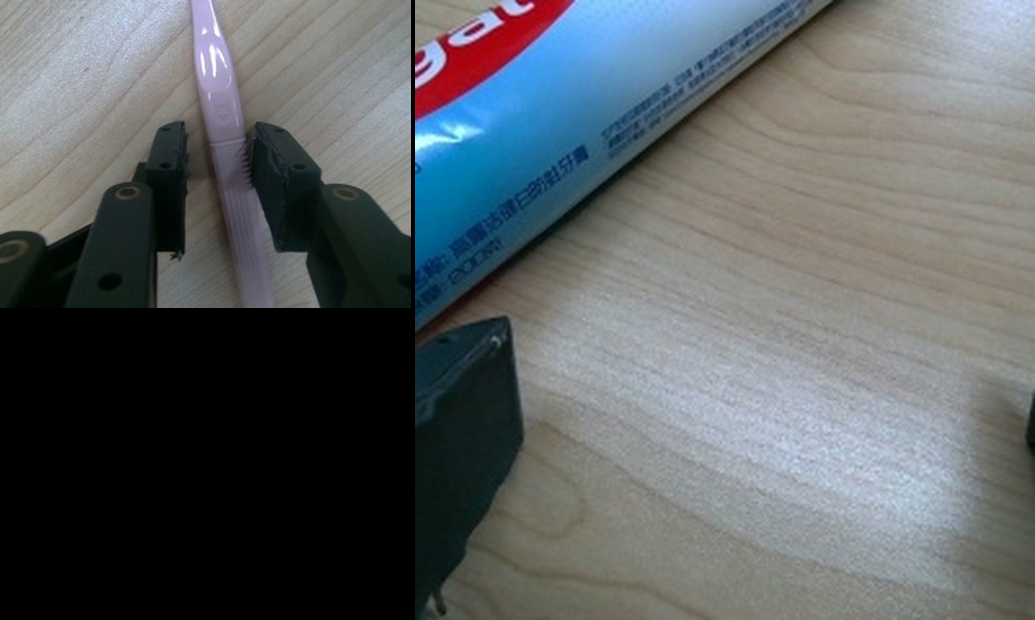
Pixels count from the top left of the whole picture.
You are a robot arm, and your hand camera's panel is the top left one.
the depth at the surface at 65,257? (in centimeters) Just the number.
7
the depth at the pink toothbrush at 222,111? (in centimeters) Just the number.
9
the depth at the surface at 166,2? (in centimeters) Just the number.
10
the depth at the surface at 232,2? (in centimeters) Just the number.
10
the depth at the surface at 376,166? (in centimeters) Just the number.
12
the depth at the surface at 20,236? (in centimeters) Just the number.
6
